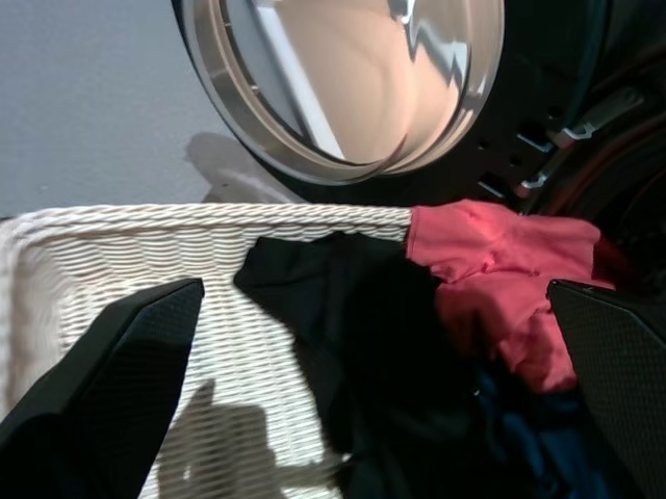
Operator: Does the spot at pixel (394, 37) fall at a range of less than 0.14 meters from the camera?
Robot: nope
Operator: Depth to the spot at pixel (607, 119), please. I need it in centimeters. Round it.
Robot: 34 centimeters
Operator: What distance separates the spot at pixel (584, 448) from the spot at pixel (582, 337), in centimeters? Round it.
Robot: 25 centimeters
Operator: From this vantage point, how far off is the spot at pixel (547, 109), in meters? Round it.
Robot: 0.33 meters
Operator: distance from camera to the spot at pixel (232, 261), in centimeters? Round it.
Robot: 34 centimeters
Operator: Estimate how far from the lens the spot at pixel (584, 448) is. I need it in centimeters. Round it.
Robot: 29 centimeters
